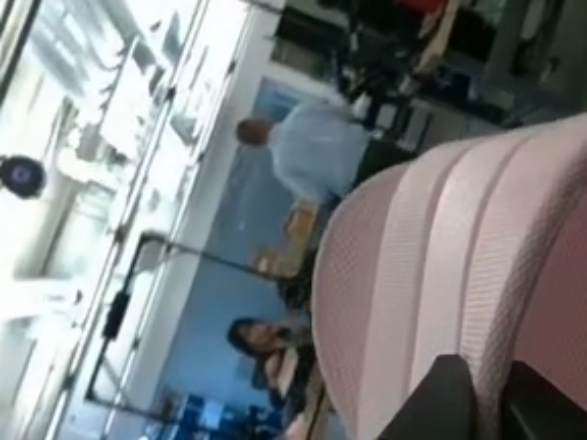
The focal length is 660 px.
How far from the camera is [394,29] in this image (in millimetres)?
3551

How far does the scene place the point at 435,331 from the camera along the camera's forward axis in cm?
11.0

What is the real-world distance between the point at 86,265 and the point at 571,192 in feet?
16.791

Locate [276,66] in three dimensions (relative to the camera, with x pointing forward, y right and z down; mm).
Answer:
(5008, -94, -1106)

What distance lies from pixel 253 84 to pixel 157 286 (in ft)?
5.286

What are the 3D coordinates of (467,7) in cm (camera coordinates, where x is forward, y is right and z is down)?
(325.0, 86.6, -105.6)

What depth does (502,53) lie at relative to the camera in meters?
3.248

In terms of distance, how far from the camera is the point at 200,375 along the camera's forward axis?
14.426ft

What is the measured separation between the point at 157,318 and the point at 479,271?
4.510 metres

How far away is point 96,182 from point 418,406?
513.1 cm

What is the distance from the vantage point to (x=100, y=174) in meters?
5.019

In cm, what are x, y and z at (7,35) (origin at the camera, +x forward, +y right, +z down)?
(273.8, -101.9, -66.7)

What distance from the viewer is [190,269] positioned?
4480 mm

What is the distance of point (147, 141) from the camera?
503.2 cm

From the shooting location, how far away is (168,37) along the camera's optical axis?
5046 millimetres

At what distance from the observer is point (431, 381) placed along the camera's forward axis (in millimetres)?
89

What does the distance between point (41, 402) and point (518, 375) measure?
204.22 inches

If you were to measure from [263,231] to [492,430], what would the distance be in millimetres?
4806
